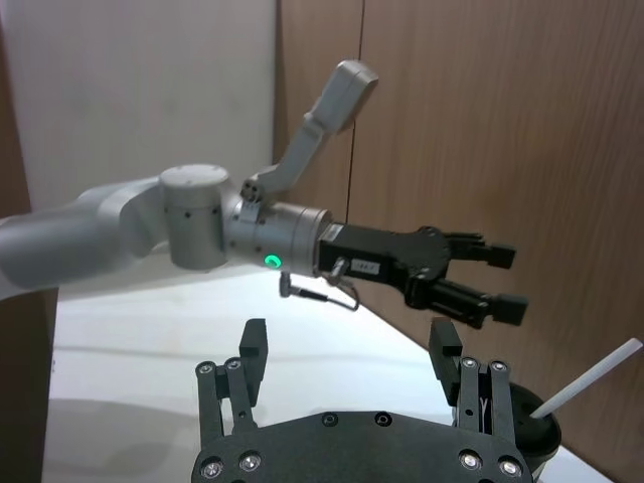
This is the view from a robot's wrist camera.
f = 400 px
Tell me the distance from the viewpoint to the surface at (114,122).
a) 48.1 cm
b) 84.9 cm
b) 84.9 cm

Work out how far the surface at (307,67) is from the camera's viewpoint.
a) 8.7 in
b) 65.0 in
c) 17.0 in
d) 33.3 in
d) 33.3 in

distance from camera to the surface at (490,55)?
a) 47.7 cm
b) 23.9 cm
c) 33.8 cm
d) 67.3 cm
a) 47.7 cm

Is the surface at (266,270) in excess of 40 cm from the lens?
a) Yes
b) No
a) Yes

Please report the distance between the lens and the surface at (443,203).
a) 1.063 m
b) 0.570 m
b) 0.570 m

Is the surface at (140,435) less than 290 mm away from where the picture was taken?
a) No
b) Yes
a) No

